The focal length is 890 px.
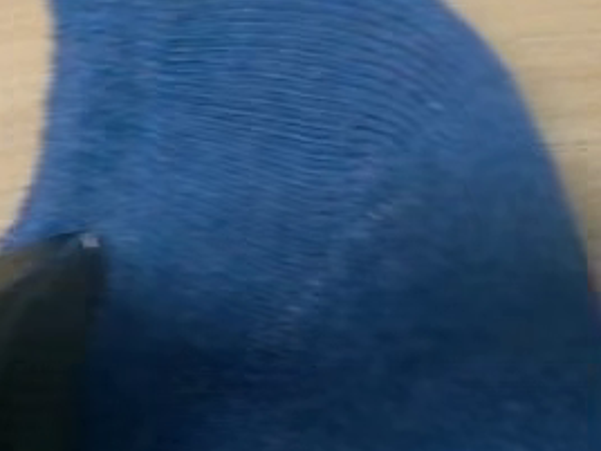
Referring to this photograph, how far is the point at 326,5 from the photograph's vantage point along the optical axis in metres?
0.099

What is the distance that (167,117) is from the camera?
0.101 m

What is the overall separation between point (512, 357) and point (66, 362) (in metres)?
0.046

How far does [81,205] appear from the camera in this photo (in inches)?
4.07

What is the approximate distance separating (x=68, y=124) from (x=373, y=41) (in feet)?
0.136

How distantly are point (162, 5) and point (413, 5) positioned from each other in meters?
0.037

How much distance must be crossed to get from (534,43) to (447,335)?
0.047 m

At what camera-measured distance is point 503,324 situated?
95 millimetres

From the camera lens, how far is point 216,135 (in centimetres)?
9.9

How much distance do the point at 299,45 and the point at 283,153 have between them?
0.012 meters

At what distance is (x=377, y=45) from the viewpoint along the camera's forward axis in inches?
3.80

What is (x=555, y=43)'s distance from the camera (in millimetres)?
121

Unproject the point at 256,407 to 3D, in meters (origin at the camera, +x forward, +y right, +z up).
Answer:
(0.094, -0.005, -0.019)

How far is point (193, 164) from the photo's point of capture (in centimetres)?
10.0

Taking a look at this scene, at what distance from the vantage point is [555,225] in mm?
99

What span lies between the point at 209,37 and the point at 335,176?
22 mm

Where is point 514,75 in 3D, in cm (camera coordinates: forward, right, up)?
(11.6, 2.8, 2.0)

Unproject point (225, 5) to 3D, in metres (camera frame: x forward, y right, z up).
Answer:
(0.106, -0.009, 0.027)
